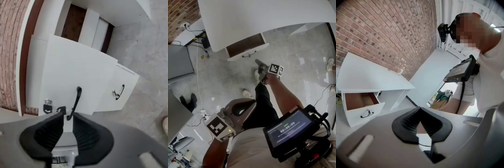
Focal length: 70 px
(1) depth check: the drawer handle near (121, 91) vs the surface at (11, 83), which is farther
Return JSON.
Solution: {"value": "surface at (11, 83)"}
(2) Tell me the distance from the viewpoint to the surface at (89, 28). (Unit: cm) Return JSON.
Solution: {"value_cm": 59.9}
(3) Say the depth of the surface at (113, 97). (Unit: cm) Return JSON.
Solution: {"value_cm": 48.2}
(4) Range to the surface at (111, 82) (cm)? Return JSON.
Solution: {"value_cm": 40.2}
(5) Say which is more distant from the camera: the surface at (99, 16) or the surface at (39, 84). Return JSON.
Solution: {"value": "surface at (99, 16)"}
